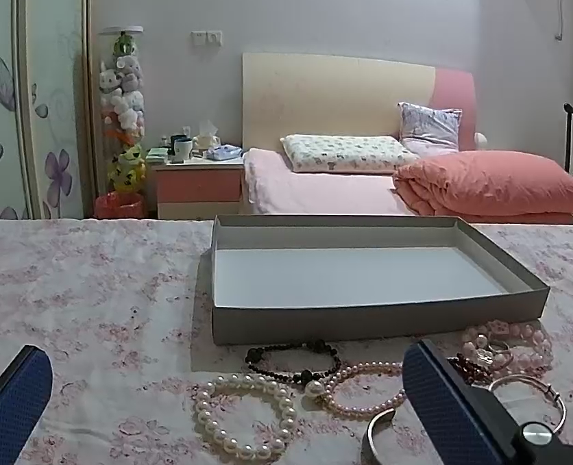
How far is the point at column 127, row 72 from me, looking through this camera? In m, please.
1.96 m
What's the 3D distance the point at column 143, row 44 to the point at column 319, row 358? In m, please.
2.27 m
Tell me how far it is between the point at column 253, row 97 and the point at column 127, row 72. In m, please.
0.70 m
